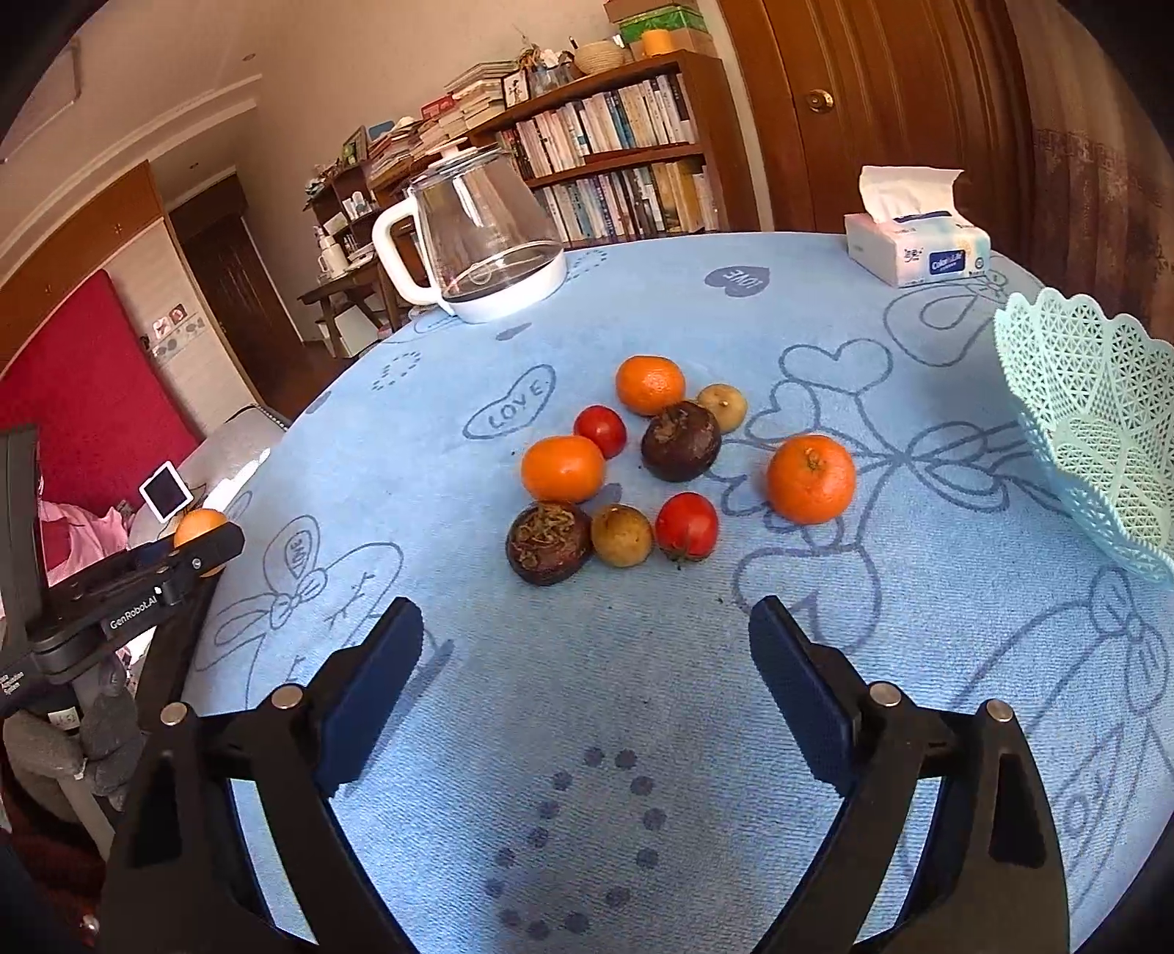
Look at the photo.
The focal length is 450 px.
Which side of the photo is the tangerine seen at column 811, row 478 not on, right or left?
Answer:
left
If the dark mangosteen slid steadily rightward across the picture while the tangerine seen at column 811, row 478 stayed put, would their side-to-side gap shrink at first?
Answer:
yes
